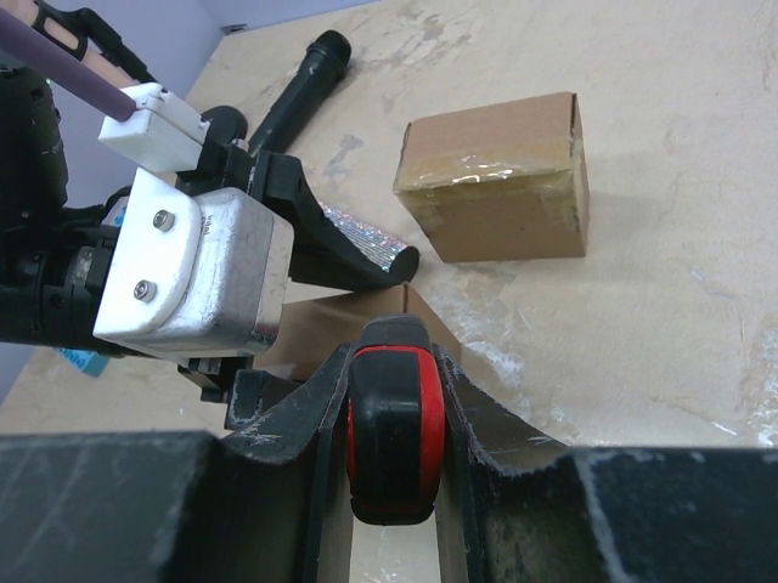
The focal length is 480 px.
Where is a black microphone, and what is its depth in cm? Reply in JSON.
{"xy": [322, 67], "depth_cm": 53.9}
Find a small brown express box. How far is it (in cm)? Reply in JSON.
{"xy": [492, 182], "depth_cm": 28.9}
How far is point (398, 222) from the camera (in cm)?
43.4
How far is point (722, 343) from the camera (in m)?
0.287
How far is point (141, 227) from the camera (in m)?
0.130
